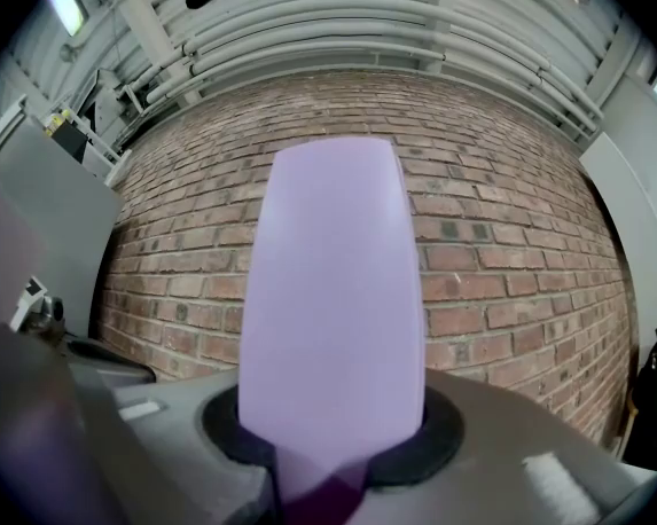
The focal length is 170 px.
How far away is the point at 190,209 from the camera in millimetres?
402

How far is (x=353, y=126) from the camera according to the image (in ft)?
1.475

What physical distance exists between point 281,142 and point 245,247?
0.345 m

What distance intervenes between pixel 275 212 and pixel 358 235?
0.128 feet

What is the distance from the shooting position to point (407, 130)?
0.432 m

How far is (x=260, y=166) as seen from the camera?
41.9 centimetres

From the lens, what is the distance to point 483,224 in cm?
30.5

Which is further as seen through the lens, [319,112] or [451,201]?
[319,112]

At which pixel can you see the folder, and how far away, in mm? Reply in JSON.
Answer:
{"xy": [331, 299], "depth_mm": 63}

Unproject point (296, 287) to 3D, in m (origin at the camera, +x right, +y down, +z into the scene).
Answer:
(-0.013, 0.010, 0.066)

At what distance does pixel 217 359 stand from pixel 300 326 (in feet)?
1.055

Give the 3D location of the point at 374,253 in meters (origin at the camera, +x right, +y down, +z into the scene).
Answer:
(0.018, -0.003, 0.066)

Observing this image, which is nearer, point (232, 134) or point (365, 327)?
point (365, 327)

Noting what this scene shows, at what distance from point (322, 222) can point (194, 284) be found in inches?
15.15

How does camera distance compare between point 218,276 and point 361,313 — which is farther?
point 218,276

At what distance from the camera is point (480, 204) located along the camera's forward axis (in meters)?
0.323

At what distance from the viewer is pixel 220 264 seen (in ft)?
1.075

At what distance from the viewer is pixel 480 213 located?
31.4cm
